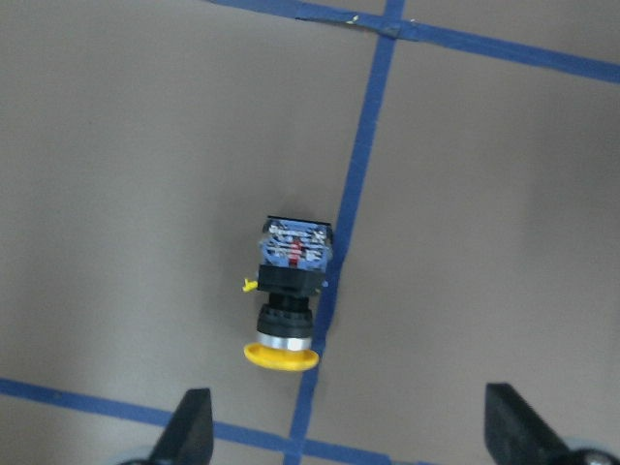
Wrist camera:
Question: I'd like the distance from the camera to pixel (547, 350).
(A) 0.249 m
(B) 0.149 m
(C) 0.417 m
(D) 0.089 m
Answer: (A) 0.249 m

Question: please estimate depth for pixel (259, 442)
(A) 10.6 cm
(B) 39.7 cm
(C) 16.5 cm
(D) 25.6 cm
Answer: (D) 25.6 cm

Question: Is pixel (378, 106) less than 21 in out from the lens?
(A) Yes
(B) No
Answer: (A) Yes

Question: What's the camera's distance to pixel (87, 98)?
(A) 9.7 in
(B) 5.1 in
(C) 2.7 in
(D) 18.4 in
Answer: (A) 9.7 in

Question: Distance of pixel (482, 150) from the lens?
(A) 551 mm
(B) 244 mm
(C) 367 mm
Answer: (B) 244 mm

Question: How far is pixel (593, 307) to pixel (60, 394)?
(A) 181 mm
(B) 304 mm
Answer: (B) 304 mm

